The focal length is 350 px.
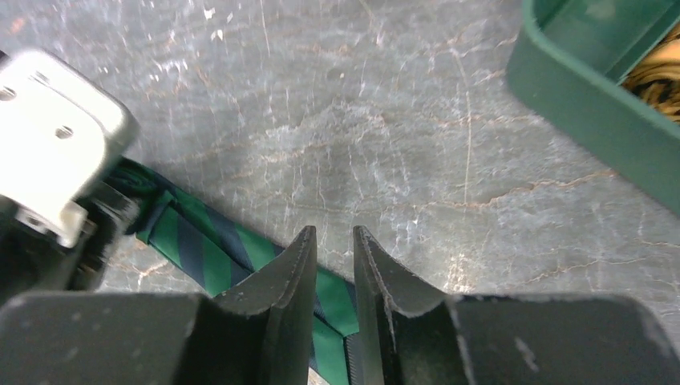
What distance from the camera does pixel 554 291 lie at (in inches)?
8.96

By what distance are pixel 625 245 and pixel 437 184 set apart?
0.123 metres

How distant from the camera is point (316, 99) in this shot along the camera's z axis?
0.919 feet

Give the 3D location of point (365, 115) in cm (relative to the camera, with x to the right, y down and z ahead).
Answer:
(2.1, -6.1, 27.0)

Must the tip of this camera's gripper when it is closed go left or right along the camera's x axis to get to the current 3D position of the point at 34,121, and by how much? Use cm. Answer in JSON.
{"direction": "left", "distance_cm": 10.0}

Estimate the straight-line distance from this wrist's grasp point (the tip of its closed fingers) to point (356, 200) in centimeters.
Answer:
11.6

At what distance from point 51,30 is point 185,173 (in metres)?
0.228

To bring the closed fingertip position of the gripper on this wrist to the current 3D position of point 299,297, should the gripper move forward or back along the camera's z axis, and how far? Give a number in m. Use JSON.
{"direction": "back", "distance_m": 0.063}

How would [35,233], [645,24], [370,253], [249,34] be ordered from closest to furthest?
[370,253] → [35,233] → [645,24] → [249,34]

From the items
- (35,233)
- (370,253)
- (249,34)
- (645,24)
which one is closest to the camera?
(370,253)

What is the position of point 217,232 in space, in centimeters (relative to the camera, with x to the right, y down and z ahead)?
(-9.7, 3.1, 27.8)

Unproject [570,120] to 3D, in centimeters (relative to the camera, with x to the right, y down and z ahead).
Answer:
(14.3, -4.5, 21.2)

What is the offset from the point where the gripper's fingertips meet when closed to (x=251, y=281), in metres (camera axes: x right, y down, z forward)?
(-0.020, 0.006, -0.062)

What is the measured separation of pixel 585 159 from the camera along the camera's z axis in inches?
9.11

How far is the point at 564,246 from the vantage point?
22.9 centimetres

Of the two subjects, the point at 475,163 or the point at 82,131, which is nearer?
the point at 82,131

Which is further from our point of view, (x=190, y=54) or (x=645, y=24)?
(x=190, y=54)

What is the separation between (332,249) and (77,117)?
0.599 feet

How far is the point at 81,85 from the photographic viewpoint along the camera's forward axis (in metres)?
0.124

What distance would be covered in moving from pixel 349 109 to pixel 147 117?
0.189 meters

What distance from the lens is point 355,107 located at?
0.272 m

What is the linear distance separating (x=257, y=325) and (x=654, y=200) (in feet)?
0.906

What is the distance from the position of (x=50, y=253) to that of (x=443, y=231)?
227 mm

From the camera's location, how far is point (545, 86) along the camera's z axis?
197 millimetres

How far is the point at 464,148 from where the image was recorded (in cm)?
25.0

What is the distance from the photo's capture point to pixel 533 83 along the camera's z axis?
0.206 m

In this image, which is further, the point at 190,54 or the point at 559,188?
the point at 190,54
